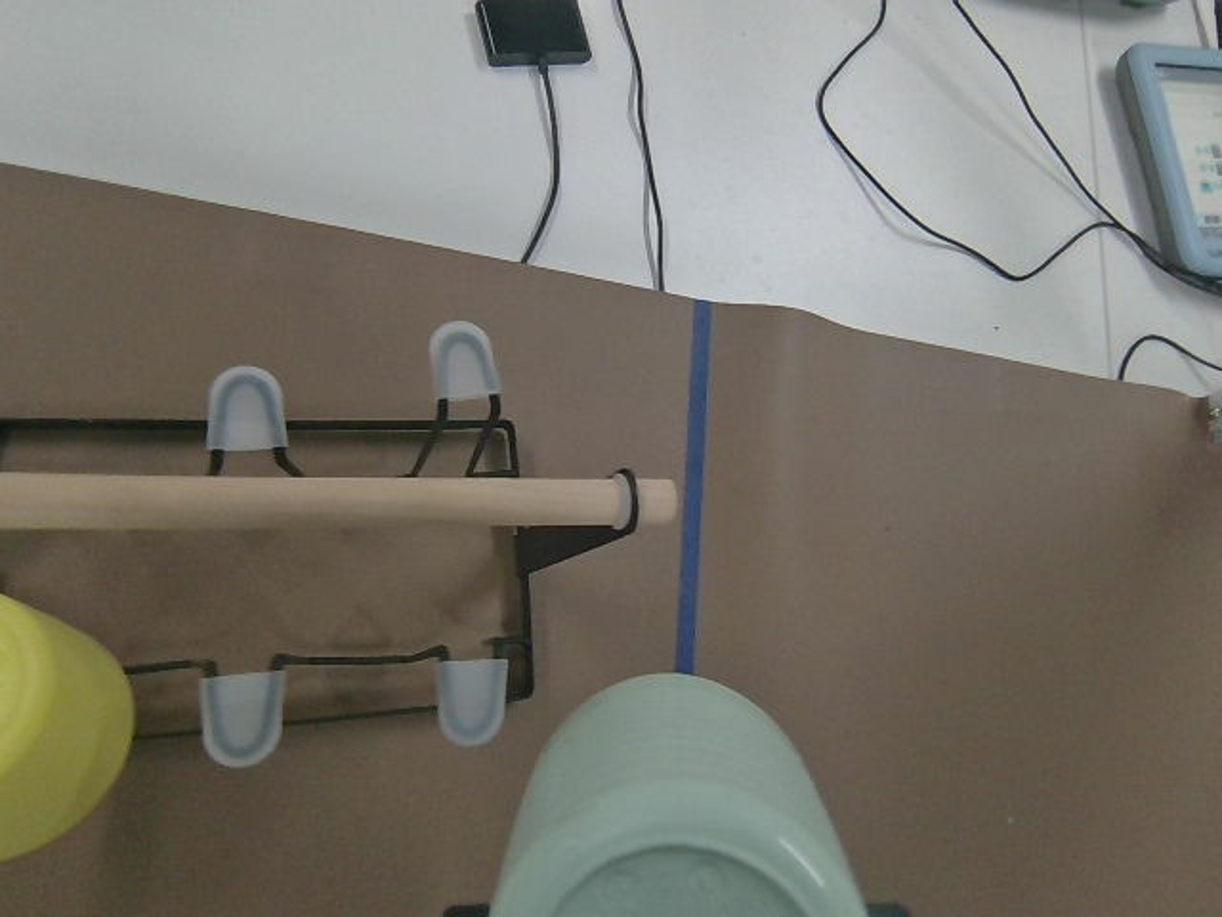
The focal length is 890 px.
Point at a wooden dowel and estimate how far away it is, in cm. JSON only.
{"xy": [35, 501], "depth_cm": 21.3}
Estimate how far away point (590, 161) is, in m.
0.605
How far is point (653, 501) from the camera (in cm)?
26.4
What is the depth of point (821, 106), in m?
0.677
